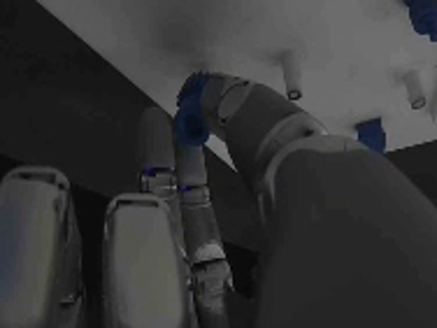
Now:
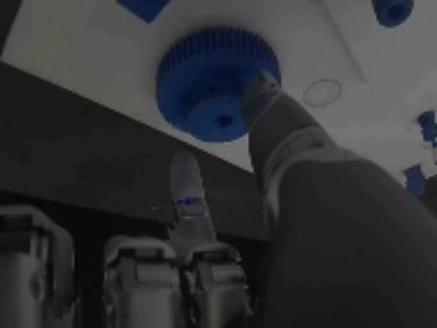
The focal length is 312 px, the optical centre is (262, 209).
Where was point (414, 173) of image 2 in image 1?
[371, 131]
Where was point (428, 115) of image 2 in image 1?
out of view
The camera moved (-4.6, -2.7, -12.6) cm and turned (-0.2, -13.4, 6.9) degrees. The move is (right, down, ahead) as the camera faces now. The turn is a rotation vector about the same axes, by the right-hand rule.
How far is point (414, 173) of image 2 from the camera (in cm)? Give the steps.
Match in image 1: (371, 131)
Lens distortion: too large to triangulate
Depth ≈ 30.8 cm
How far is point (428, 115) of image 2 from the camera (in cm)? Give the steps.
Match in image 1: out of view, so can't triangulate
Depth ≈ 21.3 cm
